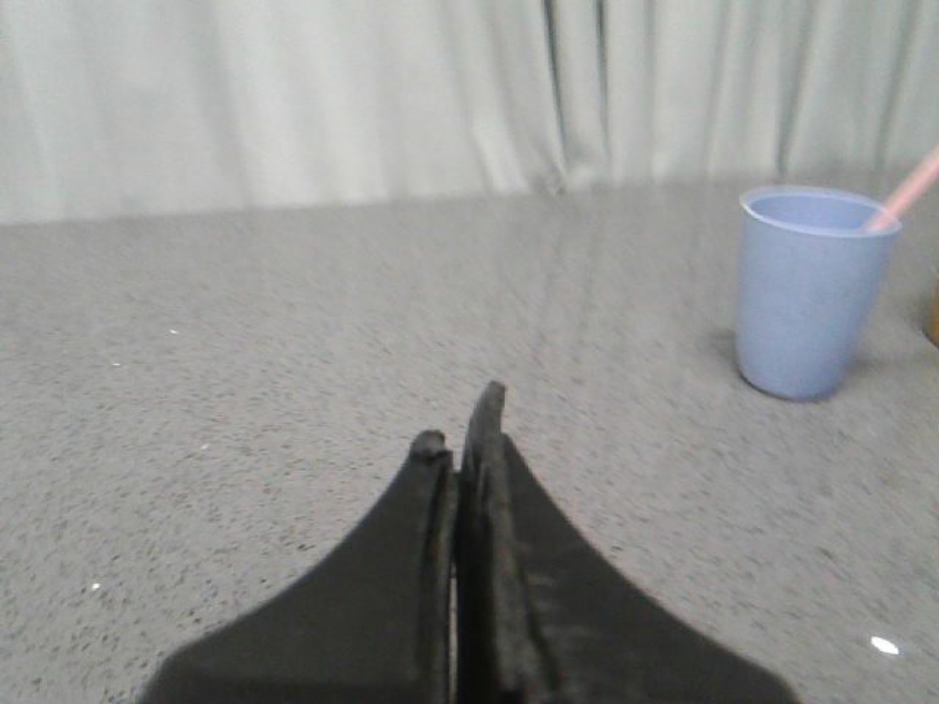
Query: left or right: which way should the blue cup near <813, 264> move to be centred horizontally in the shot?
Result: Left
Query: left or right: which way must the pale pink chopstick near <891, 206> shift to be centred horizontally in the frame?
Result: Left
